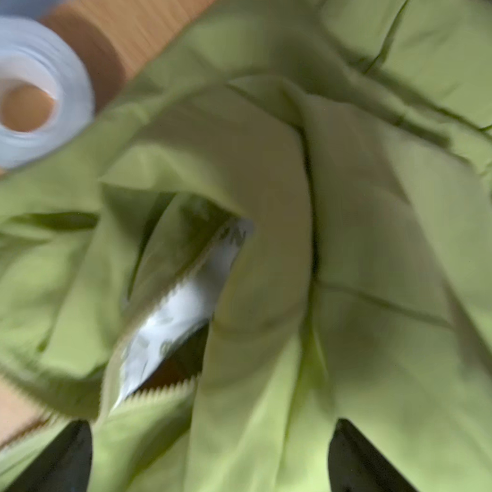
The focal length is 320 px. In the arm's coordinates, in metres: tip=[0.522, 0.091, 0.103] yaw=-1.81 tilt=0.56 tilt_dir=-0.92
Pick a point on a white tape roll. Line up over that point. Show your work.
White tape roll: at (13, 93)
Going straight down, the gripper lands at: (156, 369)
Gap right in the image ≈ -0.059 m
Gap up in the image ≈ 0.120 m
Image right, in the arm's axes = (cos(yaw), sin(yaw)) = (cos(-1.81), sin(-1.81)) = (-0.237, -0.972)
Image up, in the arm's axes = (-sin(yaw), cos(yaw)) = (0.972, -0.237)
Move = gap right × image right + gap up × image up = -0.059 × (-0.237, -0.972) + 0.120 × (0.972, -0.237) = (0.131, 0.029) m
Goal = tip + move = (0.522, 0.091) + (0.131, 0.029) = (0.653, 0.120) m
Distance to move = √(0.131² + 0.029²) = 0.134 m
Already lined up (within 0.02 m)? 0.134 ≥ 0.02, so no
